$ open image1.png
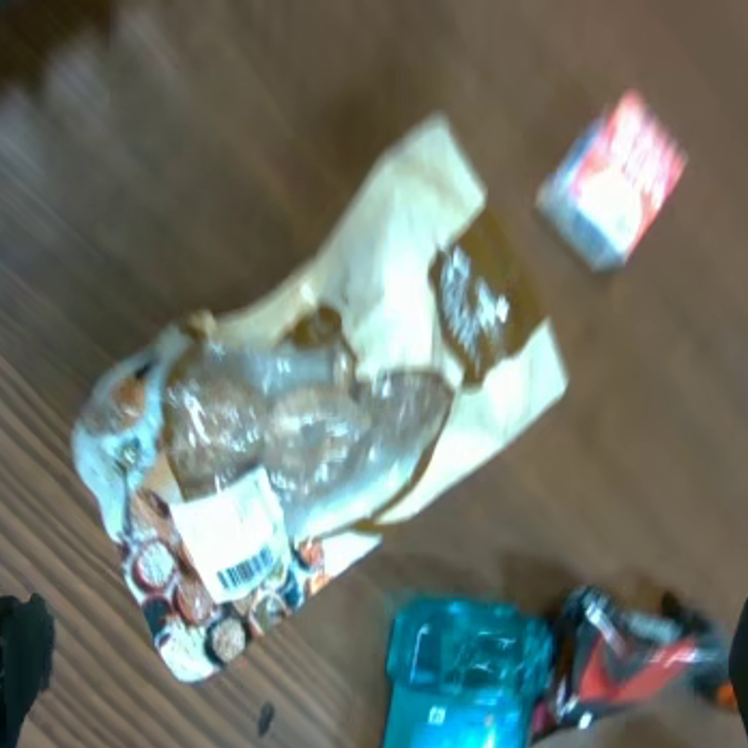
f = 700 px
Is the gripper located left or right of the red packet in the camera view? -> left
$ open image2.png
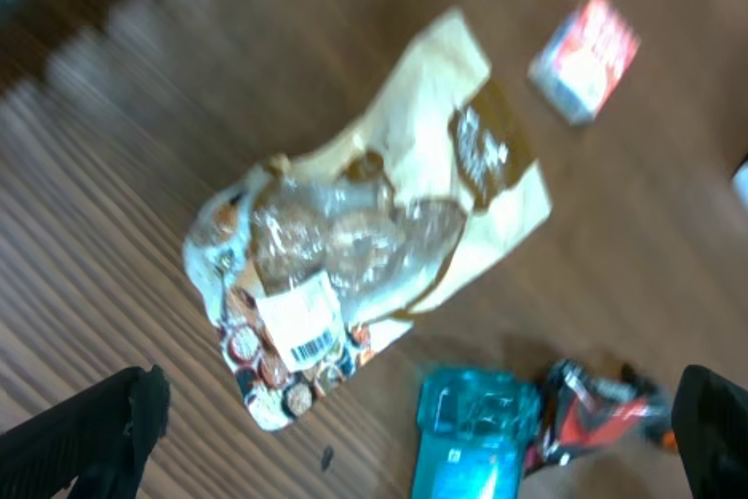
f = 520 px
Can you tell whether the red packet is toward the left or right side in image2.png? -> right
